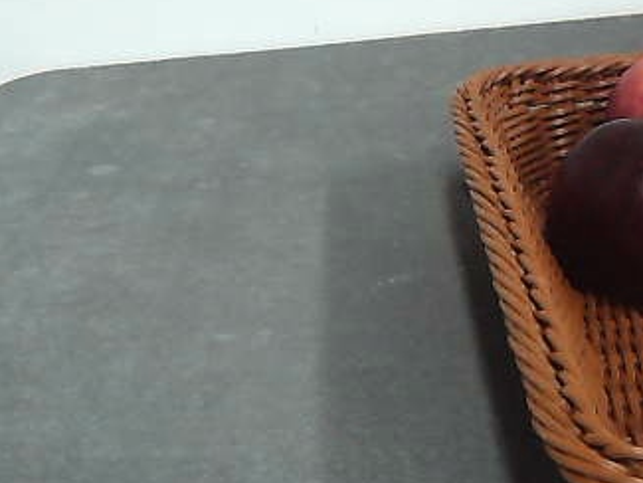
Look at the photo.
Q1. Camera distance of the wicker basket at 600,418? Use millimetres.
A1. The depth is 228 mm.

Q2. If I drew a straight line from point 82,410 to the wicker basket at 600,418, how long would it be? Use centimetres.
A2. approx 19.6 cm

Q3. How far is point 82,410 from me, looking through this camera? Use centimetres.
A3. Point 82,410 sits about 33.7 cm away.

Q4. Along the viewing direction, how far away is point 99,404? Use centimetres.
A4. 34.1 cm.

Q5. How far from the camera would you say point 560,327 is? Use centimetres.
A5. Looks like 26.4 cm.

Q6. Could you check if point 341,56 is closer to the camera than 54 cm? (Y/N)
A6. N.

